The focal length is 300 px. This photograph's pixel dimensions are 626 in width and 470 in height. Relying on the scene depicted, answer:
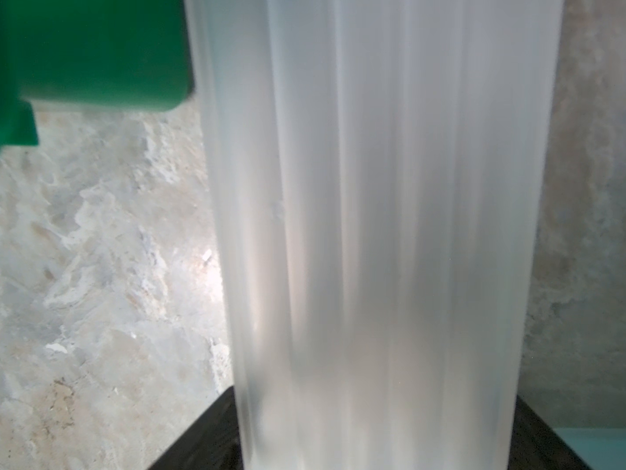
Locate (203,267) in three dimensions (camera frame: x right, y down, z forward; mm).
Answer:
(-38, 11, 114)

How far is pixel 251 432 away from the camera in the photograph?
0.082 metres

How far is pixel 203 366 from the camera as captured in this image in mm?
128

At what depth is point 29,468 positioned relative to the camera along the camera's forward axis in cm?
18.5

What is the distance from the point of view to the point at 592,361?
7.7 centimetres

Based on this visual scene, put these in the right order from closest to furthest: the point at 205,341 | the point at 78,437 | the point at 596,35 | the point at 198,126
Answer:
the point at 596,35
the point at 198,126
the point at 205,341
the point at 78,437

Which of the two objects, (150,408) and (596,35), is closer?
(596,35)

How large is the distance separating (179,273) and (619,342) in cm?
14.5

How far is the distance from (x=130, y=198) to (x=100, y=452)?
127 millimetres

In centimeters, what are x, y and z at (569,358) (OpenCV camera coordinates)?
(7.8, 3.5, 7.9)

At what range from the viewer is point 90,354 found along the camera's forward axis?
14.6cm

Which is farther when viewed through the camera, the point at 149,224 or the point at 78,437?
the point at 78,437

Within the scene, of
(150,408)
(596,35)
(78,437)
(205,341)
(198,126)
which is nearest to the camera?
(596,35)

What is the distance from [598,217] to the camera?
68 millimetres

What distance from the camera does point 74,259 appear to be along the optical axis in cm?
13.3

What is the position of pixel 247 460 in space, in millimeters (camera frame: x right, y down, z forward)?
(-17, 55, 82)

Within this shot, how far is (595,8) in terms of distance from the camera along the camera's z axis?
5.9 cm

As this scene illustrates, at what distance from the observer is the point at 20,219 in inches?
5.32

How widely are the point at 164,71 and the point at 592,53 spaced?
0.358ft

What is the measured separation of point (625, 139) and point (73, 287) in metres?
0.193

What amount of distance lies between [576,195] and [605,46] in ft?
0.109

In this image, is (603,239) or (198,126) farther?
(198,126)
